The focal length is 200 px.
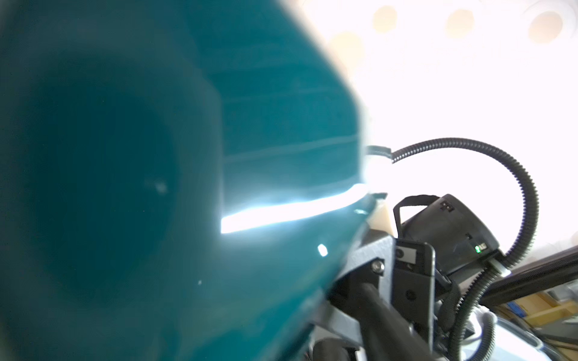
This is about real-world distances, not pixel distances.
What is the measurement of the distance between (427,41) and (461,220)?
18.46 inches

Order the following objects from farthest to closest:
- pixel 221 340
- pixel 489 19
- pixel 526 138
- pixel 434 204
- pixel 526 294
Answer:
1. pixel 526 294
2. pixel 526 138
3. pixel 489 19
4. pixel 434 204
5. pixel 221 340

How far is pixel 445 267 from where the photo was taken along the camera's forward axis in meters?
0.187

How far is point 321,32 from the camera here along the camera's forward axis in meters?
0.513

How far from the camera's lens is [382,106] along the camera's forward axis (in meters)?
0.515

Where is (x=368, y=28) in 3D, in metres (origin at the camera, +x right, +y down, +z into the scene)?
(0.198, -0.343, 0.486)

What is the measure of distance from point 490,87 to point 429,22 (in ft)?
0.636

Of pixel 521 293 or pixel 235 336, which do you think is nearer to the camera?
pixel 235 336

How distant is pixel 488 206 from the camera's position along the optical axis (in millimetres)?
506

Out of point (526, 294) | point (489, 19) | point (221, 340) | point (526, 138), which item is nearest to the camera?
point (221, 340)

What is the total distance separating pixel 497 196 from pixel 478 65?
297mm

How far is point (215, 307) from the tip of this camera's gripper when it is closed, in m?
0.061

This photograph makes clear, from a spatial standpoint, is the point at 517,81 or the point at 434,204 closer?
the point at 434,204

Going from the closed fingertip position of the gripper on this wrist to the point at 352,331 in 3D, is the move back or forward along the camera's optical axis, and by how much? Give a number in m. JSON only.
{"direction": "back", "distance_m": 0.024}

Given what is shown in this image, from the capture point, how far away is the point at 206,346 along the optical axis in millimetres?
61

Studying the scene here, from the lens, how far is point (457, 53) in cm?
45.5

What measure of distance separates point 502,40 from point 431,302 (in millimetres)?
598

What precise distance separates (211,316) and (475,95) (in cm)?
64.5

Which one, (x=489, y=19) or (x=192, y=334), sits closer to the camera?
(x=192, y=334)

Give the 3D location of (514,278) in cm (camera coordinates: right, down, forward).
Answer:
(57.3, 23.0, 50.7)

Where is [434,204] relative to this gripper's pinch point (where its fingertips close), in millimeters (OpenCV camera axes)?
(144, -30, 101)

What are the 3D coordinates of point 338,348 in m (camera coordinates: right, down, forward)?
(0.047, 0.142, 0.183)

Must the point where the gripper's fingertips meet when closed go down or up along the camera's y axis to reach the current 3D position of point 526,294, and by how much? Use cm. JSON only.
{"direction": "down", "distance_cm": 21.2}

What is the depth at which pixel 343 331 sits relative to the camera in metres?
0.085

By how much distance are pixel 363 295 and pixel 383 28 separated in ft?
1.933

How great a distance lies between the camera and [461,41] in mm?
449

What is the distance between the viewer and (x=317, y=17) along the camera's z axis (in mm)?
509
